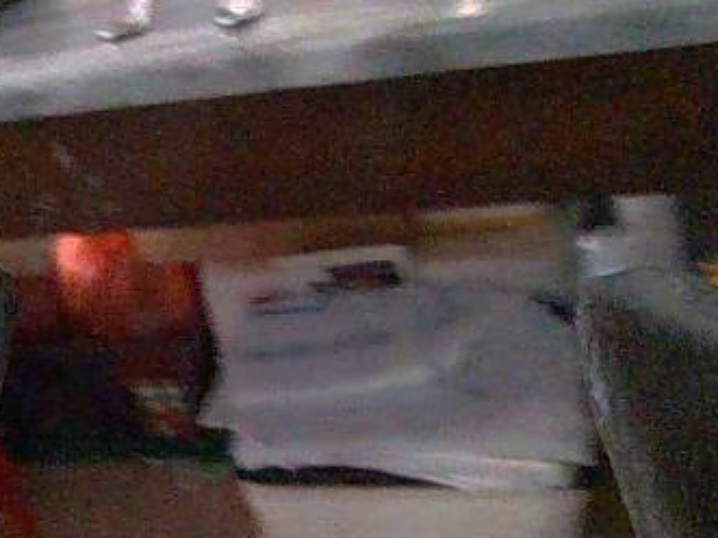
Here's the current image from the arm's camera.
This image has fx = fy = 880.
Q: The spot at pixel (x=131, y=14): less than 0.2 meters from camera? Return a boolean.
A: false
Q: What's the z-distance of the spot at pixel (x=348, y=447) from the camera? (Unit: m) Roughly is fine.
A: 0.82
